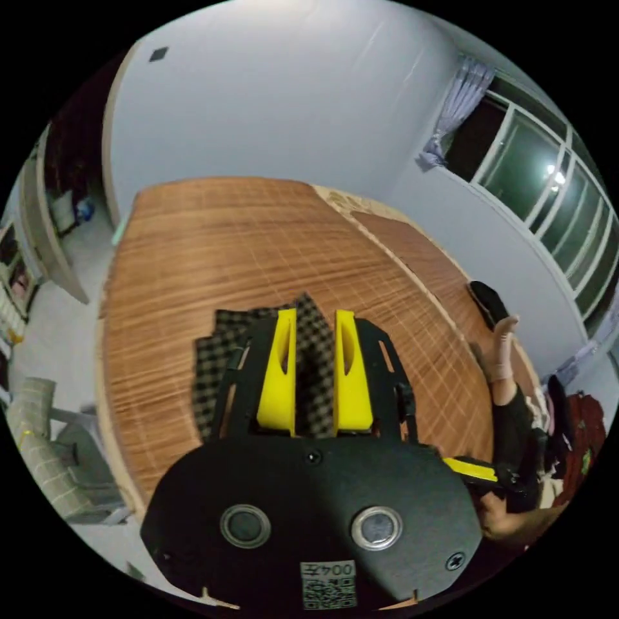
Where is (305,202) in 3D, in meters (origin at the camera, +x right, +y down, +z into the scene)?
(-0.028, -0.458, 0.650)

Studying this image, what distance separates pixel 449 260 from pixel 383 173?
1.308m

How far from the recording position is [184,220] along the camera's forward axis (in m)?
0.374

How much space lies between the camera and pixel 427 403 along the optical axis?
291mm

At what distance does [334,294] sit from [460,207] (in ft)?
6.615

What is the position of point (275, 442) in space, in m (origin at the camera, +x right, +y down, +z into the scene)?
(-0.012, 0.040, 0.049)

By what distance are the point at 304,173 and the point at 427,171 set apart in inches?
56.27

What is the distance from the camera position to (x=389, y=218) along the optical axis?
36.78 inches

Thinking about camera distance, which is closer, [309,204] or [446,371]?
[446,371]

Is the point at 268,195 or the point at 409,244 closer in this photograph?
the point at 268,195

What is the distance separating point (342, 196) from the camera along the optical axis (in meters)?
0.837

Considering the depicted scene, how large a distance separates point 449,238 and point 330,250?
1.783 metres

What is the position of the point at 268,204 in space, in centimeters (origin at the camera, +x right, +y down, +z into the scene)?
(-14.9, -38.0, 54.5)

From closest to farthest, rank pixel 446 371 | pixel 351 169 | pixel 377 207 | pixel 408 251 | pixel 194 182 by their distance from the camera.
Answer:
pixel 446 371, pixel 194 182, pixel 408 251, pixel 377 207, pixel 351 169

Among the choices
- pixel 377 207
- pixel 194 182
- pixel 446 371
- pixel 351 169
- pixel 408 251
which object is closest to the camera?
pixel 446 371

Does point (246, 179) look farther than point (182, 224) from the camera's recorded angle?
Yes

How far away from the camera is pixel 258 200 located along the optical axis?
543 mm

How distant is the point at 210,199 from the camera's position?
465mm

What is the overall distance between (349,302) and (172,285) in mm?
346

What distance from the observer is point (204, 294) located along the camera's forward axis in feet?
0.912

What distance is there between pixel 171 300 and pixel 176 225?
0.258 meters

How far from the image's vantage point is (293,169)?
111.1 centimetres

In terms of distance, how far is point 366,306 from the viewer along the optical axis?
388mm
